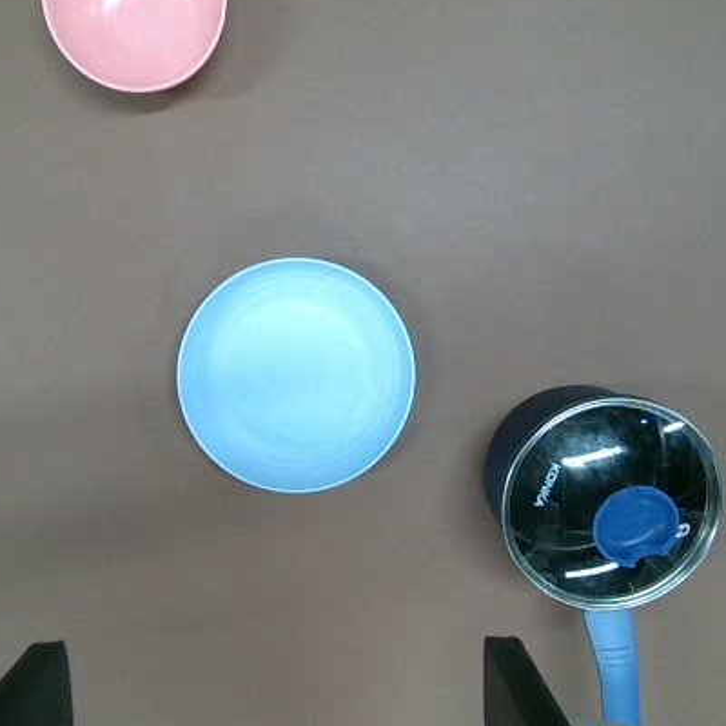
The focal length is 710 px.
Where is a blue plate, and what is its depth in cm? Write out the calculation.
Pixel: (296, 365)
Edge pixels: (178, 375), (414, 375)
Apparent size = 414 − 178 = 236 px
Real size ≈ 19.9 cm
Distance from the camera = focal length × real size / apparent size = 710 × 19.9 / 236 = 59.9 cm
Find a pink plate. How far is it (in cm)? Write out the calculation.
Pixel: (135, 22)
Edge pixels: (48, 25), (222, 25)
Apparent size = 222 − 48 = 174 px
Real size ≈ 13.2 cm
Distance from the camera = focal length × real size / apparent size = 710 × 13.2 / 174 = 53.9 cm
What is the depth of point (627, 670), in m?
0.603
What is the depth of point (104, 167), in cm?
58.3
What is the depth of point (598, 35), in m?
0.560
